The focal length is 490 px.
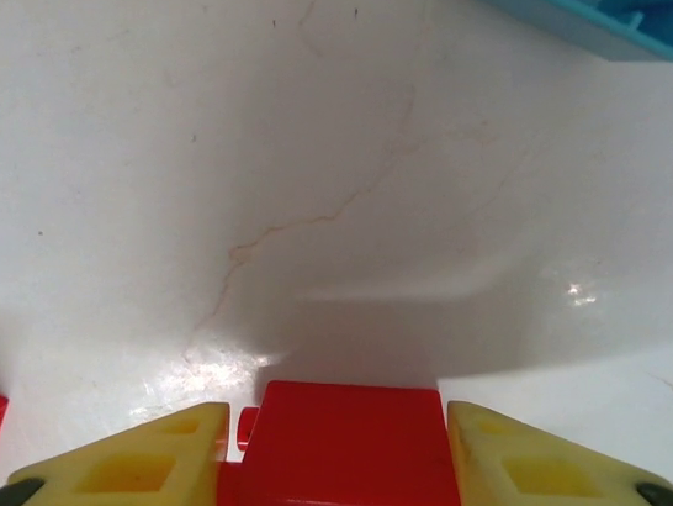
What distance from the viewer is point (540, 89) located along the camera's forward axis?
0.271 feet

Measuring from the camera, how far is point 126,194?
0.095m

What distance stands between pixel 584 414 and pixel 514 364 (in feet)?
0.068

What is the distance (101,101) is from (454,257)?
7.3cm

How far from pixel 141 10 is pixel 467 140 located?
61 millimetres

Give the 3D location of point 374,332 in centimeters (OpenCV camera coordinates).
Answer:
(0.8, 1.7, 10.2)

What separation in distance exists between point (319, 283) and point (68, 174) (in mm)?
54

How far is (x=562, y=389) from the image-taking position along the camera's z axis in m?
0.104

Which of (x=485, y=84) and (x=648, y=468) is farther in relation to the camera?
(x=648, y=468)

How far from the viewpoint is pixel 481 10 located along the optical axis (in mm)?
79

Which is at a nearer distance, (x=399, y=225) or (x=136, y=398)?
(x=399, y=225)

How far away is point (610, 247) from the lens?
0.302 ft

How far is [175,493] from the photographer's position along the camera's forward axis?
0.061 metres

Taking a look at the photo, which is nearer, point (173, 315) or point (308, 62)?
point (308, 62)

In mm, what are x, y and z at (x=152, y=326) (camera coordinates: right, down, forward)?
(-41, 16, 106)

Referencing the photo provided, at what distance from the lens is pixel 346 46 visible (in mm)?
82

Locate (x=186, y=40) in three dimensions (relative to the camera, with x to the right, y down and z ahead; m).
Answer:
(-0.026, -0.037, 0.084)

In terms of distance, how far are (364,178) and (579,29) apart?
4.1 centimetres

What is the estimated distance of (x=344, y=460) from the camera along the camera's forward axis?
0.086m

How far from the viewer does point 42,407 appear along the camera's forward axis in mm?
117
